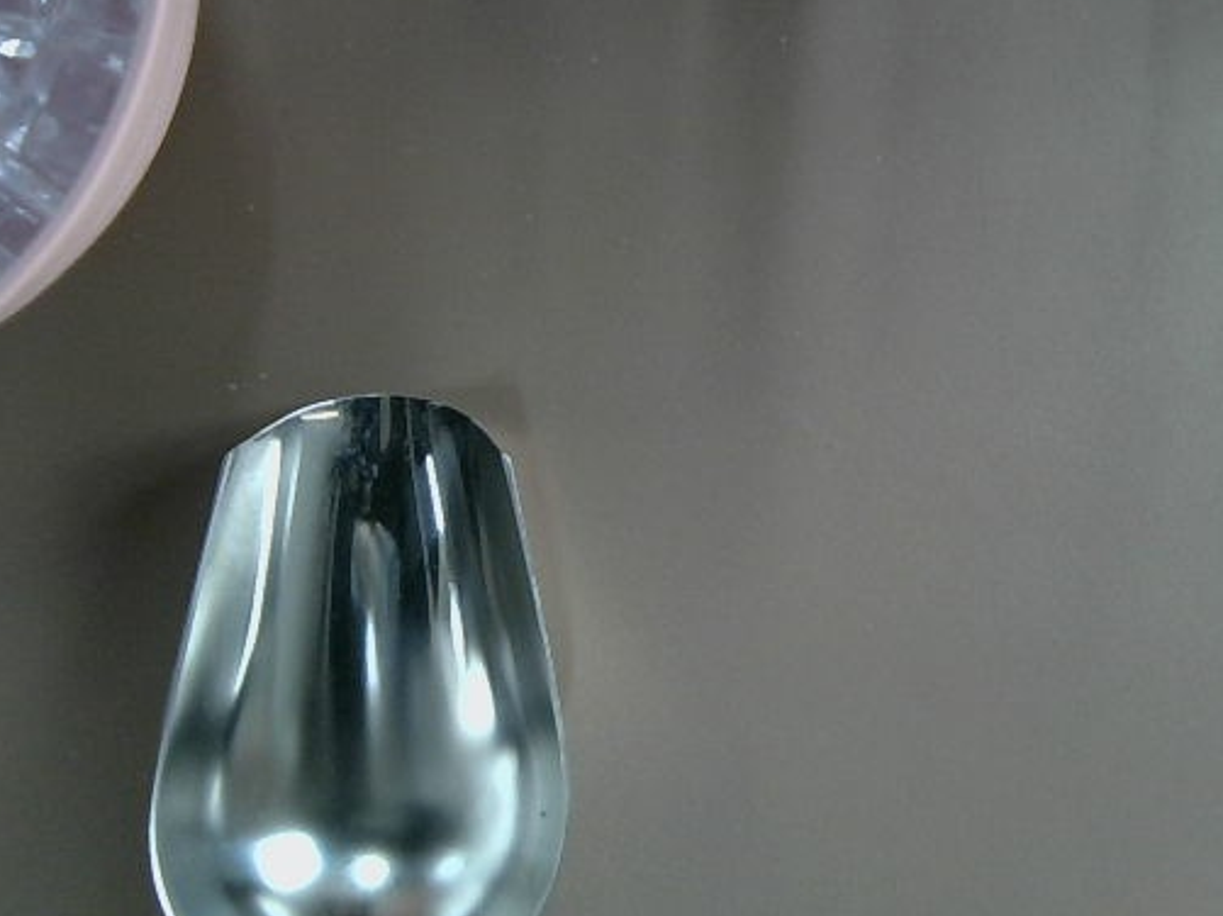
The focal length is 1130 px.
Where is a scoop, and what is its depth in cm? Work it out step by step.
Pixel: (364, 771)
Opposite edges: (176, 674), (551, 674)
Size in the image = 551 − 176 = 375 px
Physical size ≈ 8.7 cm
Depth = focal length × physical size ÷ size in the image = 1130 × 8.7 ÷ 375 = 26.2 cm
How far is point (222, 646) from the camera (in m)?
0.266
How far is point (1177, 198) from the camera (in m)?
0.314
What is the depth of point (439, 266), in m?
0.294
